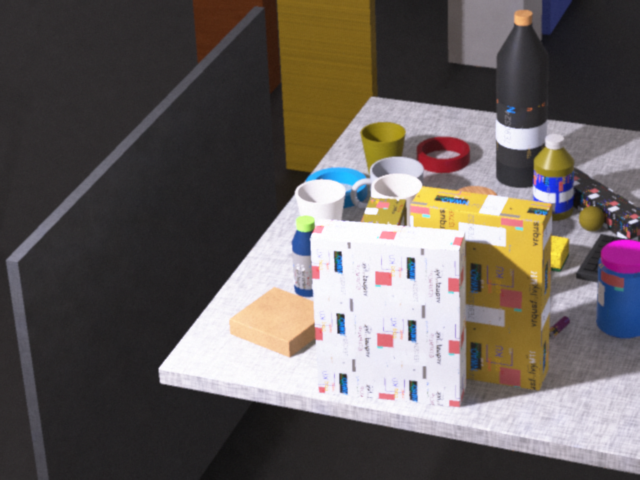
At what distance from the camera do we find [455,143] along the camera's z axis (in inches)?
134.45

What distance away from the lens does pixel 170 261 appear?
133.55 inches

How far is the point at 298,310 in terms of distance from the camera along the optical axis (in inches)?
115.60

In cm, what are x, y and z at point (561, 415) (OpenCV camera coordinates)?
(34.7, 25.2, 272.2)

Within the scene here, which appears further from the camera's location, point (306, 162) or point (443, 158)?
point (306, 162)

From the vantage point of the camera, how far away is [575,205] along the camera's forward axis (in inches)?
127.14

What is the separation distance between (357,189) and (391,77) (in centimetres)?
201.4

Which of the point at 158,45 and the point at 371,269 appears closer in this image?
the point at 371,269

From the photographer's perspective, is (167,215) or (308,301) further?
(167,215)

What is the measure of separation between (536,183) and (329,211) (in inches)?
13.95

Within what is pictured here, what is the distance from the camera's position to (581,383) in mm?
2788

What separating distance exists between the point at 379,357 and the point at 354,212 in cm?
55.9

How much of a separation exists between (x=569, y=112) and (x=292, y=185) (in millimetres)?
797

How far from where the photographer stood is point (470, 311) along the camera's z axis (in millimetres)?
2747

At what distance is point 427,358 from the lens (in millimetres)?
2718

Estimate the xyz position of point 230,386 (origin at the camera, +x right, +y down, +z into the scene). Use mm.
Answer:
(-134, 219, 2836)

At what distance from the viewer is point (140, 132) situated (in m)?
3.204
